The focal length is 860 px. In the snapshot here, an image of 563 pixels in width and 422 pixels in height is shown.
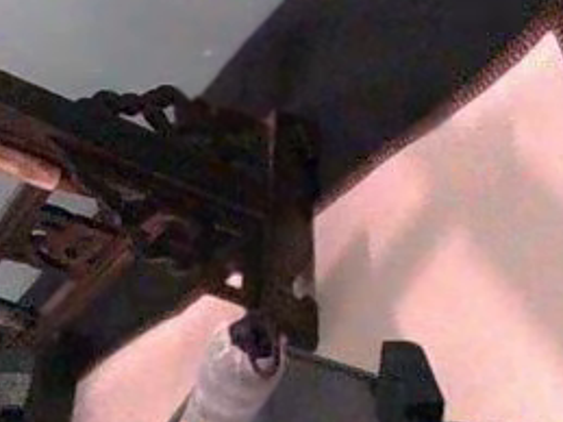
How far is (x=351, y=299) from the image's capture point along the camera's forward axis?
11.82 inches

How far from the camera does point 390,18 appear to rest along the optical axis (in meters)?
0.345

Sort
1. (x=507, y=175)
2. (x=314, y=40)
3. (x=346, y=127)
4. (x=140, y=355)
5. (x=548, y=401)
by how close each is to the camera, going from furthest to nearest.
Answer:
1. (x=140, y=355)
2. (x=314, y=40)
3. (x=346, y=127)
4. (x=507, y=175)
5. (x=548, y=401)

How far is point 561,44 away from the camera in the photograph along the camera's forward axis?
242 mm

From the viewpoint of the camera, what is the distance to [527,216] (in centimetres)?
23.9

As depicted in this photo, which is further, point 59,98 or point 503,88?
point 59,98

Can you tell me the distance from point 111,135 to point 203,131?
0.044 meters

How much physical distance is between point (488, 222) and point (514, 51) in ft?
0.171

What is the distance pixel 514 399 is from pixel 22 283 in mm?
588

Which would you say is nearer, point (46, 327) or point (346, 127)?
point (346, 127)

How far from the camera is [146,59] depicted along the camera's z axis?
0.502 metres

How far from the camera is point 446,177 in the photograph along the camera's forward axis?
0.273 metres

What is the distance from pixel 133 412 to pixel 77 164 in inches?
7.42

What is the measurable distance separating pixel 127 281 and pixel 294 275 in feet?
0.687

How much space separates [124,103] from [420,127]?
106 mm

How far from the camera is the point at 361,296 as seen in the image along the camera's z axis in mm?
295

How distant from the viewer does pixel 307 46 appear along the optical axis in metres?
0.406

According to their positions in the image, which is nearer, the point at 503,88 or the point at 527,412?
the point at 527,412

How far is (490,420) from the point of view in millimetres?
229

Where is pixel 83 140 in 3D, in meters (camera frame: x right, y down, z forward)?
(-0.069, -0.024, 0.292)

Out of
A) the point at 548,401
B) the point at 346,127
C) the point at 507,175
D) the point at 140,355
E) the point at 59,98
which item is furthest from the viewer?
the point at 140,355

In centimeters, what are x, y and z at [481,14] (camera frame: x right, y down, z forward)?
(6.7, -6.6, 29.2)

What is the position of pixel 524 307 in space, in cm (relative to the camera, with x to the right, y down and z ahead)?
(6.1, 2.4, 23.1)
